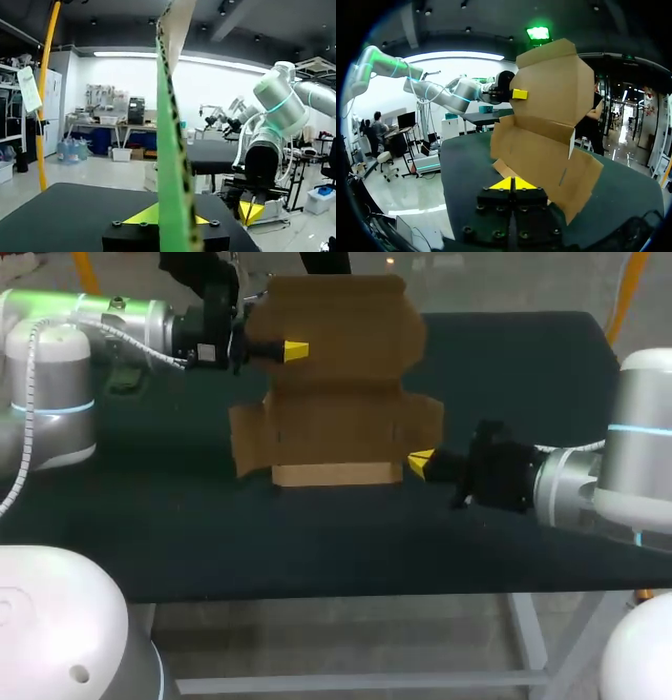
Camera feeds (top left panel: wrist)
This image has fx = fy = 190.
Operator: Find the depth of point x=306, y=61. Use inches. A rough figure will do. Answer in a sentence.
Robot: Seen from the camera, point x=306, y=61 lies at a depth of 149 inches.
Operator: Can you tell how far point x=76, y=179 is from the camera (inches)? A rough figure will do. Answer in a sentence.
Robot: The depth of point x=76, y=179 is 105 inches.
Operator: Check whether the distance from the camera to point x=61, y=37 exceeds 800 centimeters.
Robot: No.
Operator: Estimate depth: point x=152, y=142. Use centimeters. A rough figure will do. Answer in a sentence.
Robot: In this image, the depth of point x=152, y=142 is roughly 441 centimeters.
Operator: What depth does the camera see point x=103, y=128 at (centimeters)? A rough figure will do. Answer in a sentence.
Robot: The z-distance from the camera to point x=103, y=128 is 438 centimeters.
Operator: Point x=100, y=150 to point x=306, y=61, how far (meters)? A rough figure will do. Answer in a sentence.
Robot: Point x=100, y=150 and point x=306, y=61 are 5.60 meters apart.
